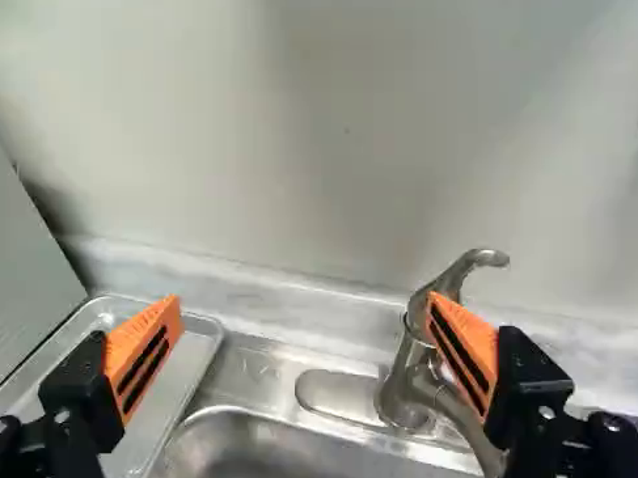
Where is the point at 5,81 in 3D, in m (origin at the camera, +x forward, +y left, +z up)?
(0.349, 0.383, 0.192)

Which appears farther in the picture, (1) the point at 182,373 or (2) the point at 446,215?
(1) the point at 182,373

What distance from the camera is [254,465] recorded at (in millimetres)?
439

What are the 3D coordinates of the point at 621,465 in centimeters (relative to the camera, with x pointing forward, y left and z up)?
(9.3, -8.8, -6.6)

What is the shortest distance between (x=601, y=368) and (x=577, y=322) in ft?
0.225

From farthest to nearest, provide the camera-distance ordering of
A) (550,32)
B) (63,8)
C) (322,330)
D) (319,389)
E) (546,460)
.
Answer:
(322,330) → (319,389) → (63,8) → (550,32) → (546,460)

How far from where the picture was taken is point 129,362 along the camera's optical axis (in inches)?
4.89

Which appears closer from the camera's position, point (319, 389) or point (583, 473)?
point (583, 473)

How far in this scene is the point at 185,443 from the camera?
37.5 centimetres

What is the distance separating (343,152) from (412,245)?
141 millimetres

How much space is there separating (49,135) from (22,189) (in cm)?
8.1

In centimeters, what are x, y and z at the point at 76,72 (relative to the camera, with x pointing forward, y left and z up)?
(32.9, 27.2, 18.7)

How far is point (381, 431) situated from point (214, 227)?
32.9cm

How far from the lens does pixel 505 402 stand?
116mm

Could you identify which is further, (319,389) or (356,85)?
(319,389)

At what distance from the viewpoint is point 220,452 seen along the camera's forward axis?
16.53 inches

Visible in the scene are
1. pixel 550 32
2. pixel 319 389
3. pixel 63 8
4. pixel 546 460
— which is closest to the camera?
pixel 546 460

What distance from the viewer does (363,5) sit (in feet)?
0.832

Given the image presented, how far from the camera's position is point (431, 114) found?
0.295 meters

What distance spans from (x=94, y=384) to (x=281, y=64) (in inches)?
11.29

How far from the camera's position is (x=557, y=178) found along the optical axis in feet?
1.013

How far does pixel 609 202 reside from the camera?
31.3cm

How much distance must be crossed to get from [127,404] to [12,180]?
0.381 metres
